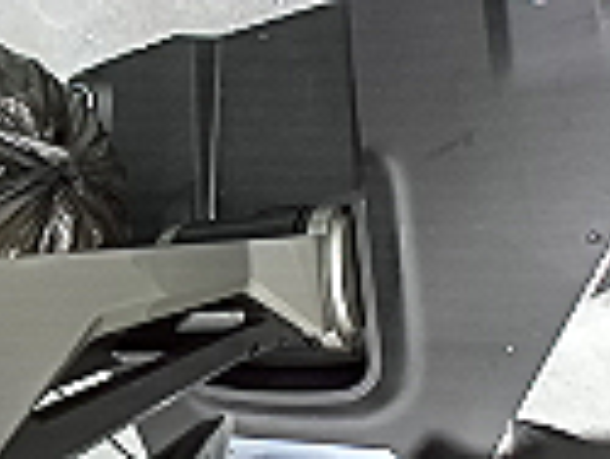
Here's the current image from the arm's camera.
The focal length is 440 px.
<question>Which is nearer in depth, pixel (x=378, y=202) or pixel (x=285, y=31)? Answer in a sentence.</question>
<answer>Weighing pixel (x=378, y=202) against pixel (x=285, y=31) for camera distance, the nearer is pixel (x=378, y=202).</answer>
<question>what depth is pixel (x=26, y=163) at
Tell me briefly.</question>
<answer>The image puts pixel (x=26, y=163) at a depth of 315 millimetres.</answer>
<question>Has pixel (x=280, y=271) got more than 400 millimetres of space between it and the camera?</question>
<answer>no</answer>
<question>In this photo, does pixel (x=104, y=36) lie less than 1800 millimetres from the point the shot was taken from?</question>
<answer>yes</answer>
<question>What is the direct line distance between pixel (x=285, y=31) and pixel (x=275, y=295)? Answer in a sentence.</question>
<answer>In the real scene, pixel (x=285, y=31) and pixel (x=275, y=295) are separated by 331 millimetres, point to point.</answer>
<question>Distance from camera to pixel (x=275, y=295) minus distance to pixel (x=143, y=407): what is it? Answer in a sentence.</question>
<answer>The additional distance from the camera to pixel (x=275, y=295), beyond pixel (x=143, y=407), is 96 millimetres.</answer>
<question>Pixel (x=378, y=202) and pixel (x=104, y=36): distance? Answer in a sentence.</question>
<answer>Taking depth into account, pixel (x=378, y=202) and pixel (x=104, y=36) are 756 millimetres apart.</answer>
